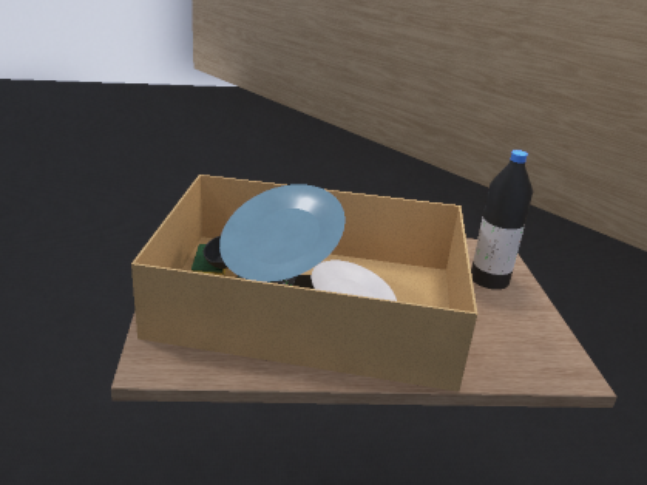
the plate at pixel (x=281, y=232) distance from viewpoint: 1.24 m
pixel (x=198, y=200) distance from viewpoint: 1.42 m
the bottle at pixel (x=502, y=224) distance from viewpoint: 1.32 m
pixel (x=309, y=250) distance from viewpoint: 1.19 m
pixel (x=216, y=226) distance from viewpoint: 1.48 m
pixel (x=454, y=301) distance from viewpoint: 1.27 m
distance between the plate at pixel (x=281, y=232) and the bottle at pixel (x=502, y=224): 0.47 m
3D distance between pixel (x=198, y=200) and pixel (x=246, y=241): 0.24 m
